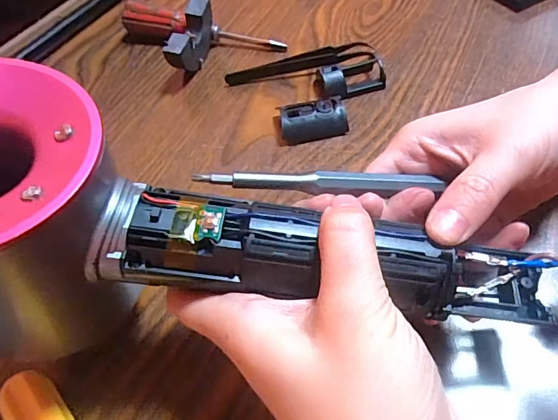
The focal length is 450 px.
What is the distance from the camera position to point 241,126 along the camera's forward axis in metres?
0.311

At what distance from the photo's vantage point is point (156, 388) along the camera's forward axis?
0.693 feet

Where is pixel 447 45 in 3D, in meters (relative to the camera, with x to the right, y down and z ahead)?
(0.131, -0.128, 0.341)

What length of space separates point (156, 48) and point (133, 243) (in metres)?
0.270

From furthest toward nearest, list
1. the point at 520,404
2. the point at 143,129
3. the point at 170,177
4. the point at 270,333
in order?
the point at 143,129 → the point at 170,177 → the point at 520,404 → the point at 270,333

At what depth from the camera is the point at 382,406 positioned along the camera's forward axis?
0.389ft

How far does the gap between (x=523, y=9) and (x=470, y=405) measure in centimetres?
32.2

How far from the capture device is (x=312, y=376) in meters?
0.128

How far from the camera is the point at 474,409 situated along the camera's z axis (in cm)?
18.6

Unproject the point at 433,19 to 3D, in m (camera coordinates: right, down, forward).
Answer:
(0.129, -0.158, 0.365)

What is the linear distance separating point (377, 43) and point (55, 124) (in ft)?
0.887

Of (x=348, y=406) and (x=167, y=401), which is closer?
(x=348, y=406)

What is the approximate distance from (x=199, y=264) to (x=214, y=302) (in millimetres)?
14

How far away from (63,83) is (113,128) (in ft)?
0.582

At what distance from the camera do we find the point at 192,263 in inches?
6.24

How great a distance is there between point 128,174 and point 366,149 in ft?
0.500

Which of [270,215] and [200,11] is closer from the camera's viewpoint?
[270,215]

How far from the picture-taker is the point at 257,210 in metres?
0.165

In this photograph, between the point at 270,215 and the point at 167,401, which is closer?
the point at 270,215

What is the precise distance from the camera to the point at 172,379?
21.2 centimetres

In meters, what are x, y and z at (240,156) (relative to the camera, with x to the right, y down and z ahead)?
(-0.024, -0.034, 0.291)

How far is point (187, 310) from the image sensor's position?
16.5 centimetres

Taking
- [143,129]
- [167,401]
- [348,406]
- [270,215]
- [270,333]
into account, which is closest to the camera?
[348,406]
